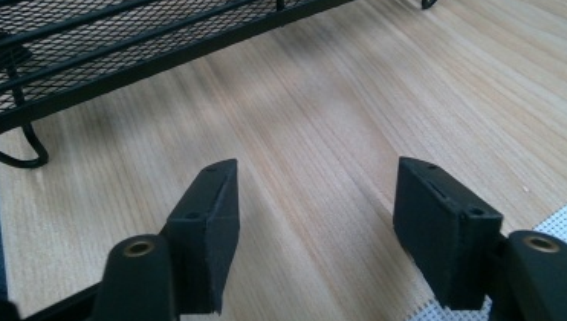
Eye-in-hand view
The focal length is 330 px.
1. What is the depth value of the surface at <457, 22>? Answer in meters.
0.160 meters.
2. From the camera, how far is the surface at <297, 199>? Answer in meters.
0.114 meters.
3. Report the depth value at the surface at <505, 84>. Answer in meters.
0.138 meters.
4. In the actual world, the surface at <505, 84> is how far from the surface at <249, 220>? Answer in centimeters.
12.0 centimeters.
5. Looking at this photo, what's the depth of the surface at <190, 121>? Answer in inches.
5.2 inches.
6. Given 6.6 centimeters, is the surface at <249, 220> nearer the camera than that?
No.
